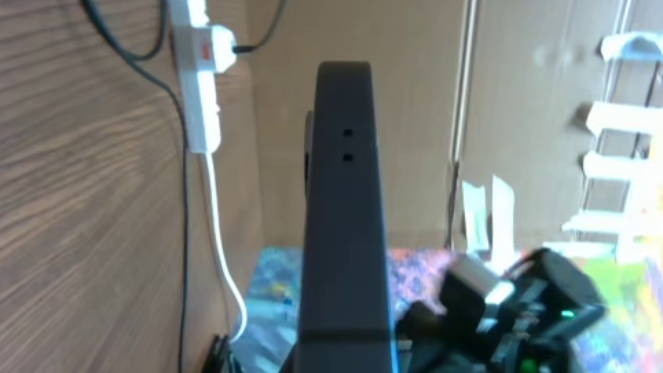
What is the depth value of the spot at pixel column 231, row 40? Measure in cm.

54.0 cm

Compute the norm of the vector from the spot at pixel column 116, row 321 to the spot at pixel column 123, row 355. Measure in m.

0.035 m

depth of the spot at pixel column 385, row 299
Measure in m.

0.073 m

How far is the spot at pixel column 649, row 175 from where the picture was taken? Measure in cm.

101.0 cm

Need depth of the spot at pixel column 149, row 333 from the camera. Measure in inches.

17.5 in

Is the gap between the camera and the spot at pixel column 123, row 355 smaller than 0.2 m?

no

